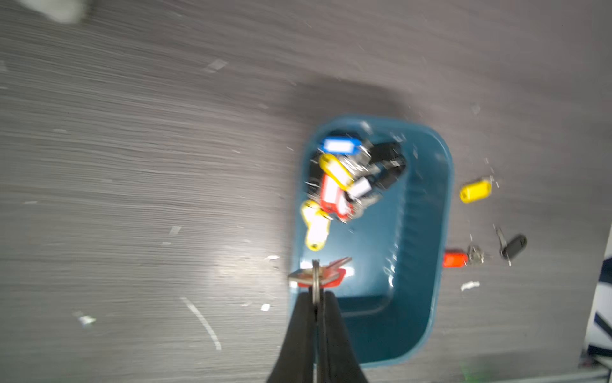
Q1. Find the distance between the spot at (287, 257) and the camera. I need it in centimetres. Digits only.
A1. 27.0

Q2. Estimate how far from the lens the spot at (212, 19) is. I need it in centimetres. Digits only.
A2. 22.6

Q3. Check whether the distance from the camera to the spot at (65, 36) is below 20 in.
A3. yes

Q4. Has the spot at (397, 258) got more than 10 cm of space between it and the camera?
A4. yes

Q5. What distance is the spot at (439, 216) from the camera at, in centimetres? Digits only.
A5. 23.2

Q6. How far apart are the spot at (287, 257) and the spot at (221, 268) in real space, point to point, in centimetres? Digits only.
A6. 7.9

